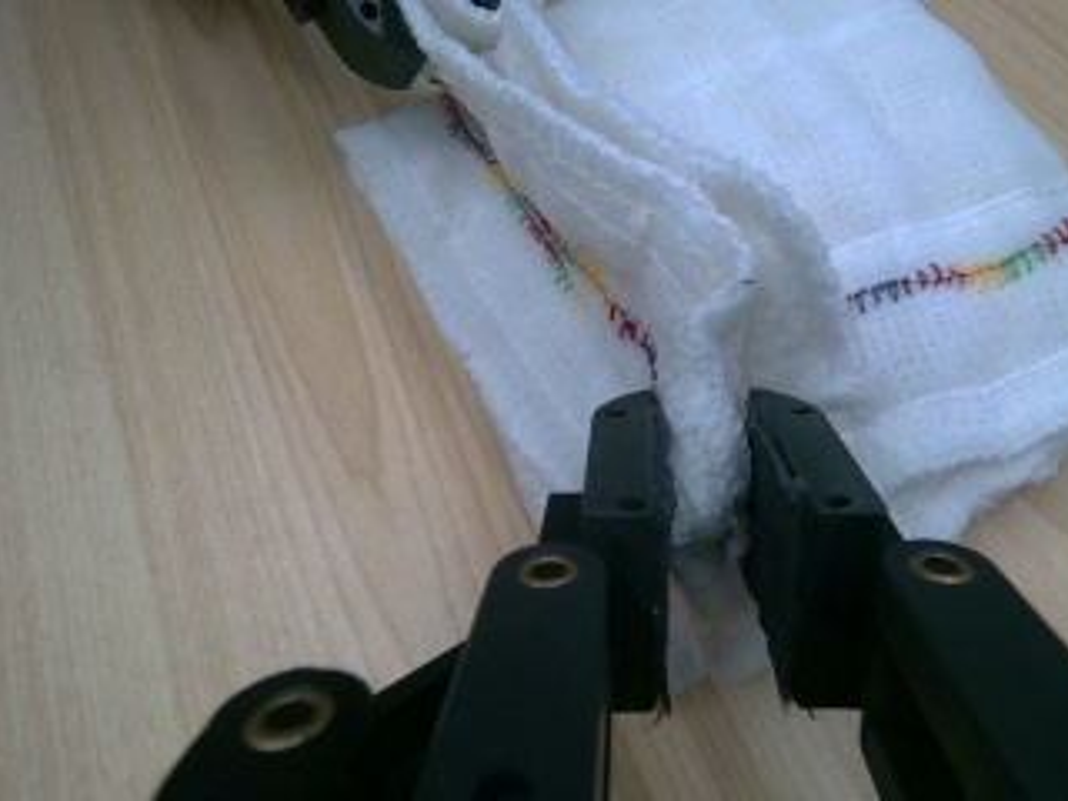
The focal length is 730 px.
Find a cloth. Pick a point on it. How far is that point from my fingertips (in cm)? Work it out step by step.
Where the fingertips would meet: at (700, 442), depth ≈ 11.2 cm
Cloth: at (956, 185), depth ≈ 13.5 cm
Forward = object depth − fingertip depth = 13.5 − 11.2 = 2.3 cm
Right of the fingertips ≈ 5.0 cm
Down from the fingertips ≈ -4.7 cm
Distance = √(forward² + right² + down²) = √(2.3² + 5.0² + (-4.7)²) = 7.2 cm
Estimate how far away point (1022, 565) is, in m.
0.130
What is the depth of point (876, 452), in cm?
10.9
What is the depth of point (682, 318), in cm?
9.5
